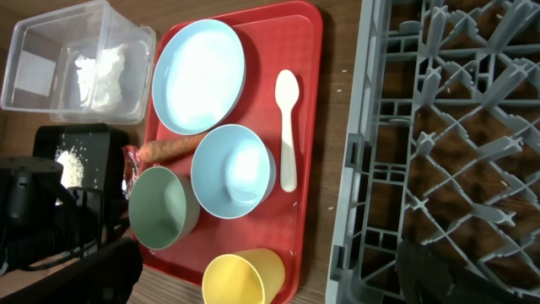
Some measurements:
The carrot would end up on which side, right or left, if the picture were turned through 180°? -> right
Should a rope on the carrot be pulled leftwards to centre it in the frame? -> no
